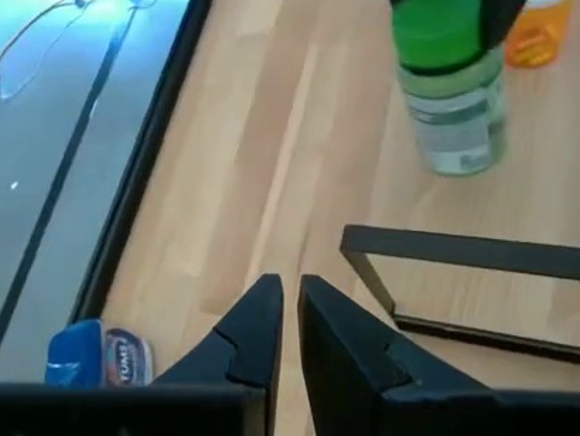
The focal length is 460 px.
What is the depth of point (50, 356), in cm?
33.0
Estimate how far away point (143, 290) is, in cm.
44.2
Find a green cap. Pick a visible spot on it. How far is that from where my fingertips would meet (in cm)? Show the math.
Where the fingertips would meet: pixel (291, 298), depth ≈ 11.0 cm
Green cap: pixel (437, 14), depth ≈ 19.8 cm
Forward = object depth - fingertip depth = 19.8 - 11.0 = 8.8 cm
Right of the fingertips ≈ 7.2 cm
Down from the fingertips ≈ -10.8 cm
Straight-line distance = √(forward² + right² + down²) = √(8.8² + 7.2² + (-10.8)²) = 15.7 cm
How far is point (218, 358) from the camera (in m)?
0.065
